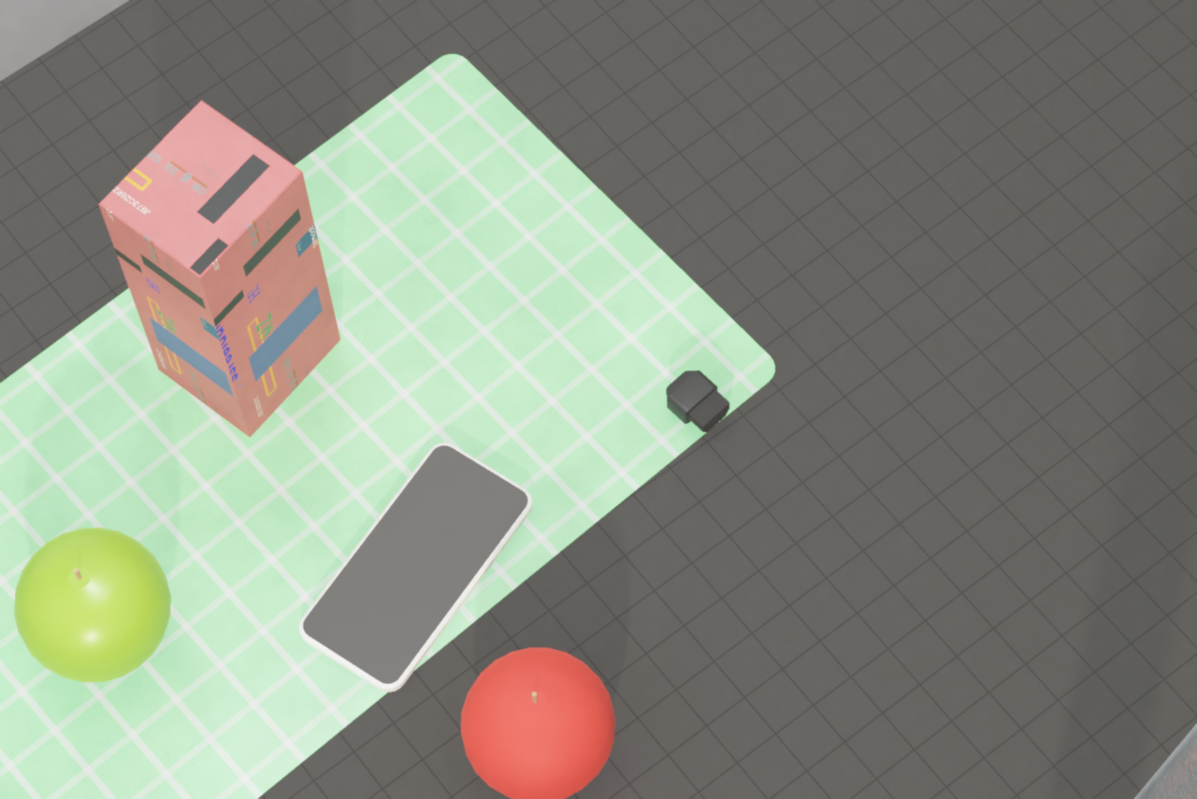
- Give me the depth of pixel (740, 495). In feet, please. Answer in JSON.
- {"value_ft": 5.3}
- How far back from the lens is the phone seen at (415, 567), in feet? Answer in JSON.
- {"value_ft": 5.2}
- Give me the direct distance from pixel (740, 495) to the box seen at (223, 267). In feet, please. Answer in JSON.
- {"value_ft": 1.1}
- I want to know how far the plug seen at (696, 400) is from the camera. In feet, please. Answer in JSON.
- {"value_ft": 5.3}
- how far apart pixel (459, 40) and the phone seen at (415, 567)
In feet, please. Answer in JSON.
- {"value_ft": 1.2}
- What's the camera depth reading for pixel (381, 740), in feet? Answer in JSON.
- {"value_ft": 5.1}
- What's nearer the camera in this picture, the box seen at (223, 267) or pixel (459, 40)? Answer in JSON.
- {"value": "box seen at (223, 267)"}
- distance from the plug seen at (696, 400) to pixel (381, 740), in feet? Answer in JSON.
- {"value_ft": 0.9}
